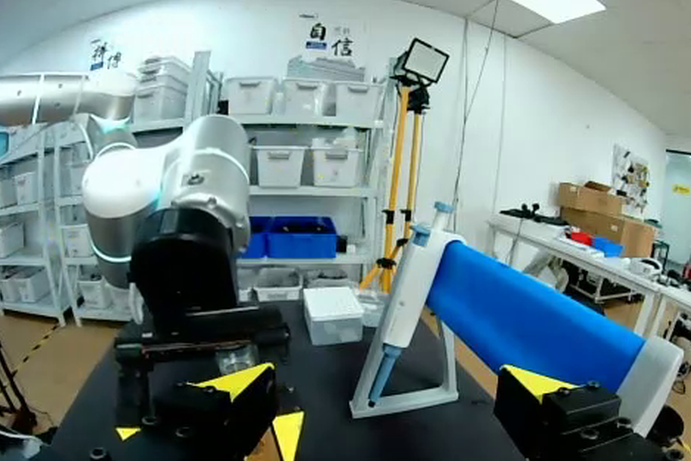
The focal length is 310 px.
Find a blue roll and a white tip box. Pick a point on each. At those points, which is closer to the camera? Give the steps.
Blue roll: pixel (538, 315), depth ≈ 17.5 cm
White tip box: pixel (332, 312), depth ≈ 57.1 cm
Comparison: 17.5 < 57.1
Closer to the camera: blue roll
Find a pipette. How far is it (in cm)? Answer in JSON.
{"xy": [398, 312], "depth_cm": 29.1}
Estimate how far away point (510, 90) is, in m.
2.494
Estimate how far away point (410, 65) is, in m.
1.424
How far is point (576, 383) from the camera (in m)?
0.134
